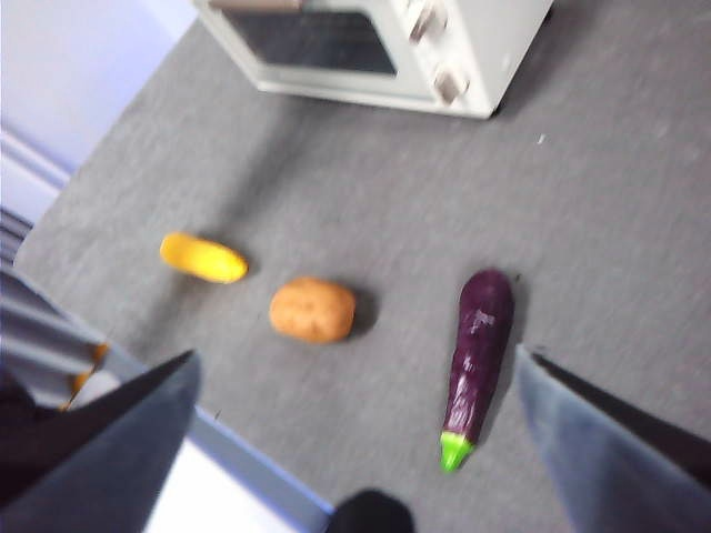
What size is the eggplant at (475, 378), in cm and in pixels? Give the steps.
Actual span ≈ 15.2 cm
Edge pixels: (465, 456), (491, 270)
Span in pixels = sqrt((491 - 465)^2 + (456 - 270)^2) = 188 px
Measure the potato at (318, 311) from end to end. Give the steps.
Actual span ≈ 8.2 cm
Edge pixels: (273, 299), (352, 321)
Span in pixels = sqrt((352 - 273)^2 + (321 - 299)^2) = 82 px
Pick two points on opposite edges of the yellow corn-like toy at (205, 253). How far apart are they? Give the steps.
Actual span ≈ 4.3 cm
Edge pixels: (197, 275), (210, 241)
Span in pixels = sqrt((210 - 197)^2 + (275 - 241)^2) = 36 px
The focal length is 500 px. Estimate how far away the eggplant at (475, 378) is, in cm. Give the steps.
Distance = focal length * actual span / span in pixels = 500 * 15.2 / 188 = 40.4 cm
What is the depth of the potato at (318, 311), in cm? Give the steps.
Distance = focal length * actual span / span in pixels = 500 * 8.2 / 82 = 50.0 cm
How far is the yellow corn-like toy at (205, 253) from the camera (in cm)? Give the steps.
Distance = focal length * actual span / span in pixels = 500 * 4.3 / 36 = 59.7 cm
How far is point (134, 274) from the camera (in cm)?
67.0
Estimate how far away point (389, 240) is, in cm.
52.6
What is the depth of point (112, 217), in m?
0.750
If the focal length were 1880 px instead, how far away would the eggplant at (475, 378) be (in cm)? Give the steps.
Distance = focal length * actual span / span in pixels = 1880 * 15.2 / 188 = 152.0 cm
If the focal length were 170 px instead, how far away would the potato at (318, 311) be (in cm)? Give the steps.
Distance = focal length * actual span / span in pixels = 170 * 8.2 / 82 = 17.0 cm
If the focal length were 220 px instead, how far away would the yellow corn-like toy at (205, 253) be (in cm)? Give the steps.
Distance = focal length * actual span / span in pixels = 220 * 4.3 / 36 = 26.3 cm
